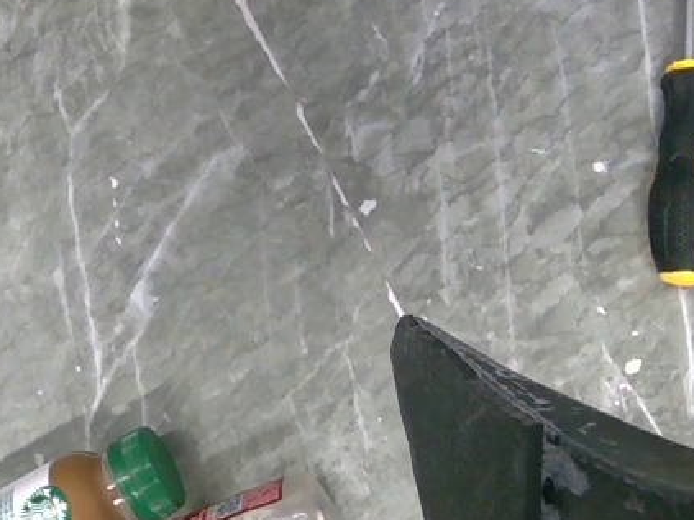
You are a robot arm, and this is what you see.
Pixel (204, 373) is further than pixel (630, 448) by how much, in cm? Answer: 25.4 cm.
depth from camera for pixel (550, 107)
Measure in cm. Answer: 36.6 cm.
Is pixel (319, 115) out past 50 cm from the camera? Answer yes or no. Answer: No.
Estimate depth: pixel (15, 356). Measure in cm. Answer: 33.5 cm.
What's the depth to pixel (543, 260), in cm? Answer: 35.9 cm.
